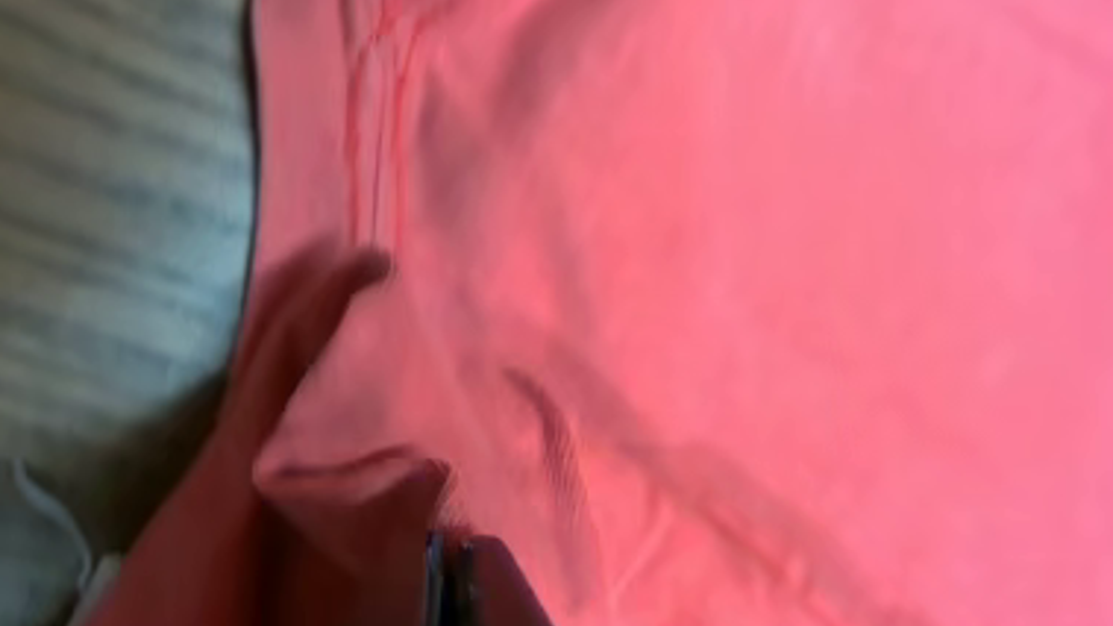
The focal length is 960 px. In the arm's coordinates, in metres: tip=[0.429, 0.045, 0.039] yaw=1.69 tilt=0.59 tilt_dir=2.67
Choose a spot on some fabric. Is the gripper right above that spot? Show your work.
Fabric: at (823, 251)
Spot straight below the gripper: (340, 480)
Gap right in the picture ~ 0.089 m
Gap up in the picture ~ 0.034 m
Picture right, in the arm's axes = (cos(yaw), sin(yaw)) = (cos(1.69), sin(1.69)) = (-0.119, 0.993)
Picture up, in the arm's axes = (-sin(yaw), cos(yaw)) = (-0.993, -0.119)
Move = gap right * picture right + gap up * picture up = 0.089 * (-0.119, 0.993) + 0.034 * (-0.993, -0.119) = (-0.044, 0.084) m
Goal = tip + move = (0.429, 0.045) + (-0.044, 0.084) = (0.385, 0.129) m
Distance to move = sqrt((-0.044)**2 + 0.084**2) = 0.095 m
Lined up (within 0.02 m)? 0.095 >= 0.02, so no
